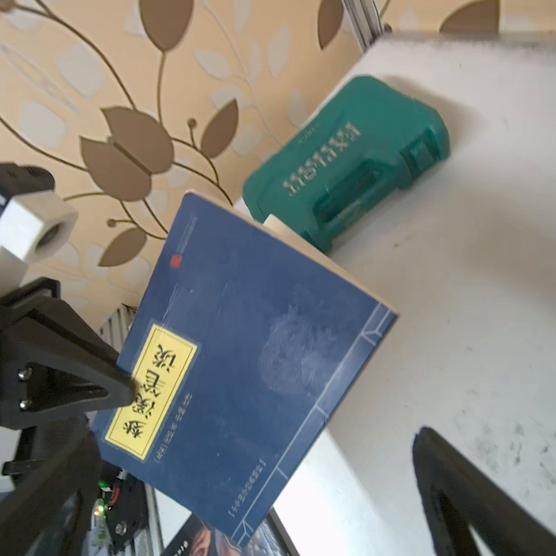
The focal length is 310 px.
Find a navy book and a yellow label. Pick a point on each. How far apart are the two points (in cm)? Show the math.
Navy book: pixel (256, 334), depth ≈ 17.5 cm
Yellow label: pixel (166, 356), depth ≈ 18.9 cm
Offset in the image plane ≈ 5.6 cm
Depth offset = 18.9 − 17.5 = 1.4 cm
Total distance = √(offset in the image plane² + depth offset²) = √(5.6² + 1.4²) = 5.8 cm
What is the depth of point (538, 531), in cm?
6.0
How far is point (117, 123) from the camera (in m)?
0.537
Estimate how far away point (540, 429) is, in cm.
22.4
